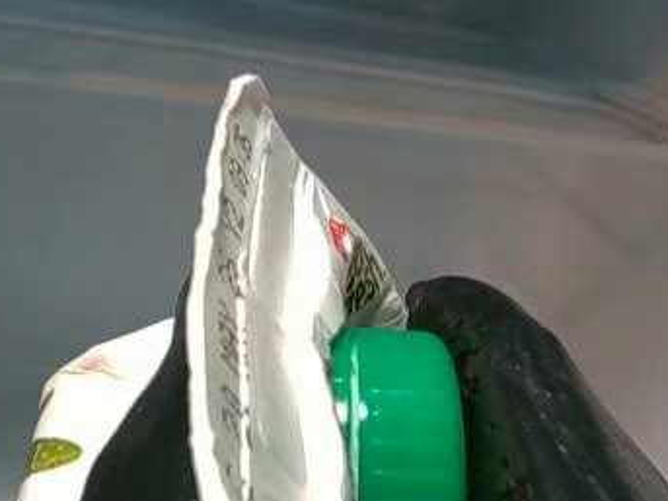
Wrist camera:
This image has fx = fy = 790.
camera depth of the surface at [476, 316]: 8 centimeters
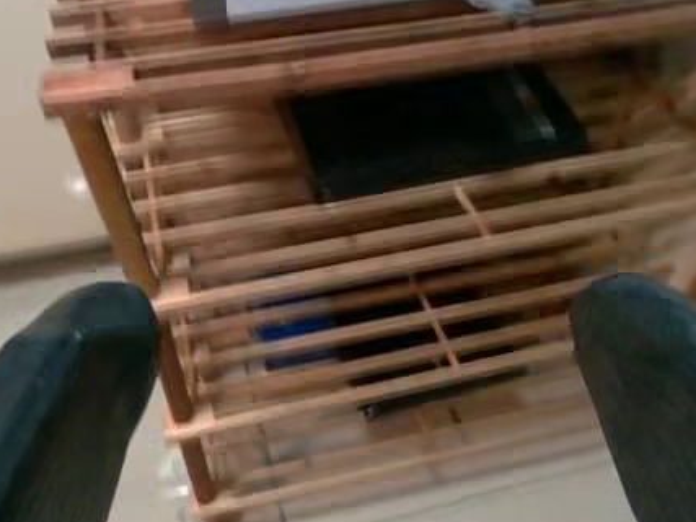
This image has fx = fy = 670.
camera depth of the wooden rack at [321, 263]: 54 centimeters
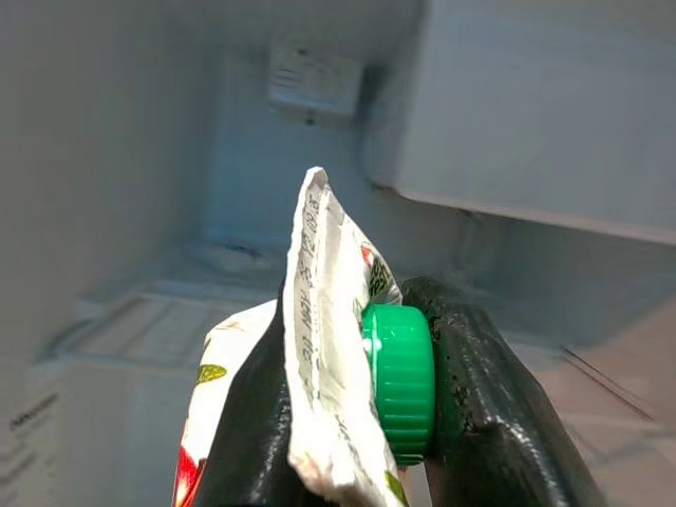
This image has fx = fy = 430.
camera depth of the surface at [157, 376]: 23 centimeters
